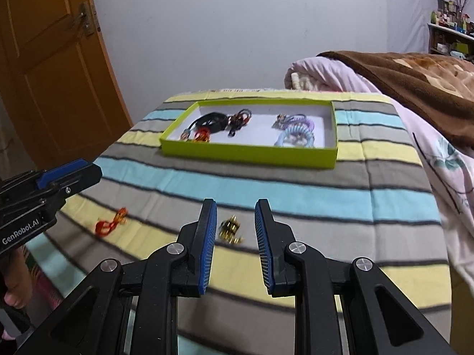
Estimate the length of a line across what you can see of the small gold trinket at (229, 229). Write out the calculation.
Real span ≈ 2.6 cm
Edges: (227, 219), (232, 243)
Span in the image = √((232 − 227)² + (243 − 219)²) = 25 px
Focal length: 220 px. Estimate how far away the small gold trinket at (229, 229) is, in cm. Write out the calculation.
Depth = focal length × real span / span in the image = 220 × 2.6 / 25 = 22.9 cm
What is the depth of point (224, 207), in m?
0.258
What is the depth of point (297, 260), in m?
0.071
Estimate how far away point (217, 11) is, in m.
1.134
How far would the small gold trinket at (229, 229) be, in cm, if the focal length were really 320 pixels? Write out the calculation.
Depth = focal length × real span / span in the image = 320 × 2.6 / 25 = 33.3 cm
